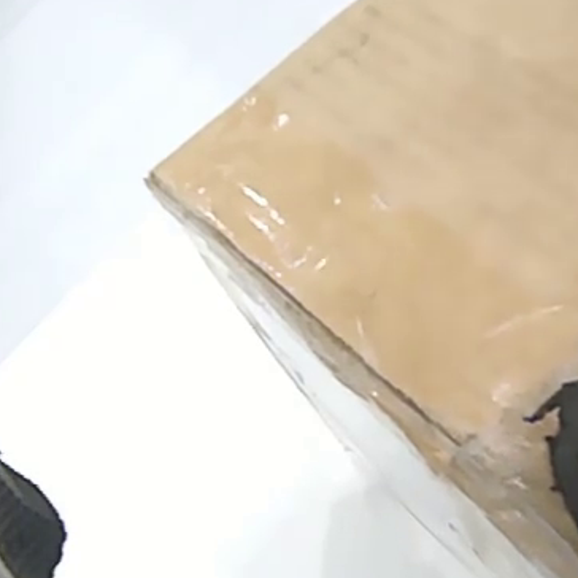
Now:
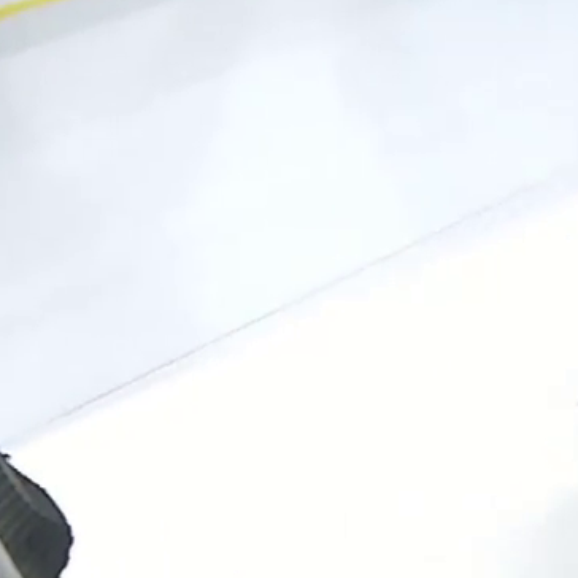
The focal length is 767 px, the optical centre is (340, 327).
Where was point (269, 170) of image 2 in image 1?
[90, 123]
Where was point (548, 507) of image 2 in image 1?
[295, 493]
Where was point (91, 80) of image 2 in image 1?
out of view
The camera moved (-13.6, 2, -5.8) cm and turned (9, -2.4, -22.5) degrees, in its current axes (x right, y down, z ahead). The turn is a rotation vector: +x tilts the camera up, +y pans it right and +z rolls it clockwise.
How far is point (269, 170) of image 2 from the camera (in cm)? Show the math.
Match in image 1: (90, 123)
Lens distortion: small
Without the rotation = (90, 123) rotated by (-9, 2.4, 22.5) degrees = (202, 177)
Shift in x = 202 - 269 = -67 px
Pixels from centre = 202 - 340 = -138 px
Depth = (focal length * move right - pixels from centre * move ahead) / shift = (767 * (-13.6) - (-138) * (-5.8)) / (-67) = (-10431.2 - 800.4) / (-67) = -11231.6 / (-67) = 167.6 cm
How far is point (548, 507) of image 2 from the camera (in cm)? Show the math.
Match in image 1: (295, 493)
Lens distortion: small
Without the rotation = (295, 493) rotated by (-9, 2.4, 22.5) degrees = (238, 595)
Shift in x = 238 - 548 = -310 px
Pixels from centre = 238 - 340 = -102 px
Depth = (focal length * move right - pixels from centre * move ahead) / shift = (767 * (-13.6) - (-102) * (-5.8)) / (-310) = (-10431.2 - 591.6) / (-310) = -11022.8 / (-310) = 35.6 cm
